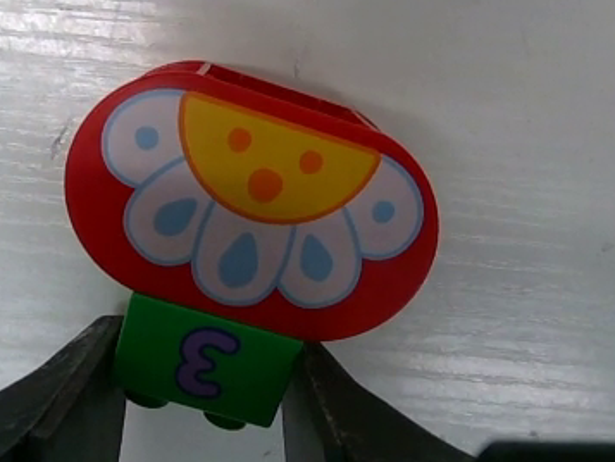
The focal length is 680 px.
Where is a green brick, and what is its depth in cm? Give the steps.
Pixel: (202, 361)
Opposite edges: (120, 340), (284, 386)
Apparent span = √((284 − 120)² + (386 − 340)²) = 170 px
True span ≈ 3.1 cm
Depth = focal length × true span ÷ apparent span = 680 × 3.1 ÷ 170 = 12.4 cm
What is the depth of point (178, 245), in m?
0.115
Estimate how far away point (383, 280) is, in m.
0.116
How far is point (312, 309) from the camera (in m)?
0.118
